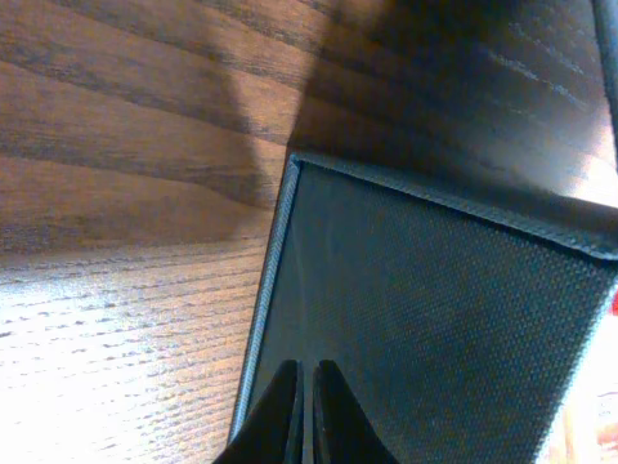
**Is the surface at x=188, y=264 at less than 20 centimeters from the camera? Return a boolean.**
true

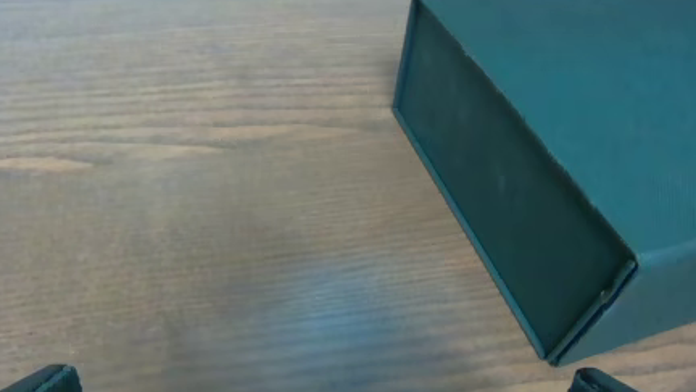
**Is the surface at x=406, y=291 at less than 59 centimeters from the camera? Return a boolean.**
true

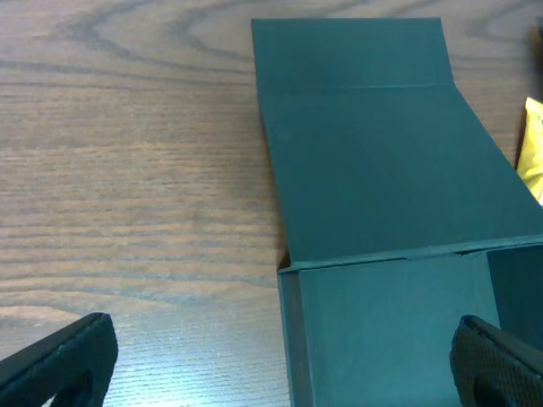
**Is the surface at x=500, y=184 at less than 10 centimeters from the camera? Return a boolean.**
false

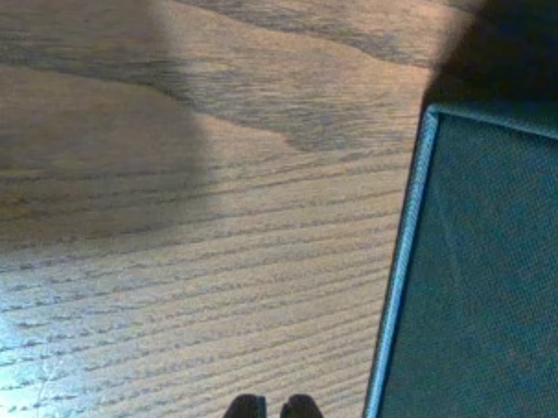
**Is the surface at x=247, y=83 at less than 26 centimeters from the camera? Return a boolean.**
true

